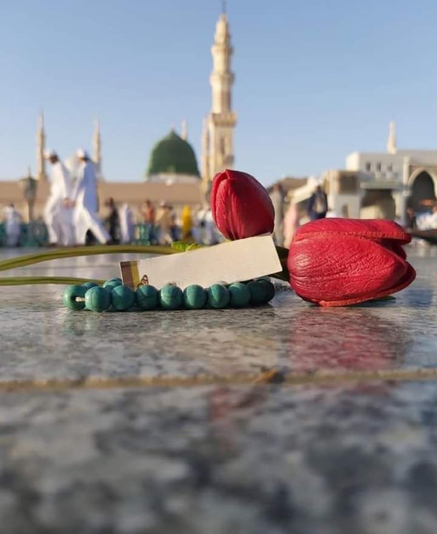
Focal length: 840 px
### Give an estimate of the distance between the prayer bead strand at column 166, row 296 and the paper tag at column 206, row 265. No need to be exact.
2 cm or so.

### Length of the paper tag (longest side)? No need to be exact.
Probably 5 cm.

### Measure the prayer bead strand for me, longest side. No need to be exact.
About 7 cm.

